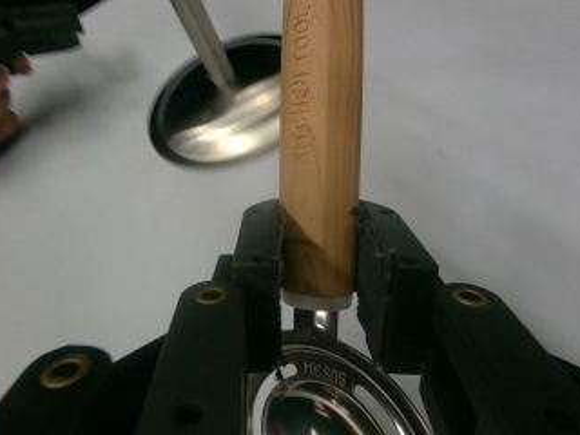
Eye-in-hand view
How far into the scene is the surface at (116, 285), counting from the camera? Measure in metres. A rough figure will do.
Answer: Around 0.25 metres.
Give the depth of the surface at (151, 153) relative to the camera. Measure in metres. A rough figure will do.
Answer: It's 0.31 metres away.
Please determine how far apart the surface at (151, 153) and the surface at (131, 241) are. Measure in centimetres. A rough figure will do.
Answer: That's roughly 8 centimetres.
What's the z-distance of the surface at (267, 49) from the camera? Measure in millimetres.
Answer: 328 millimetres or so.
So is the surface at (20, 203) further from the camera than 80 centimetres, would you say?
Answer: nope
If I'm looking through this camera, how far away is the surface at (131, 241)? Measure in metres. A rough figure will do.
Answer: Roughly 0.26 metres from the viewpoint.
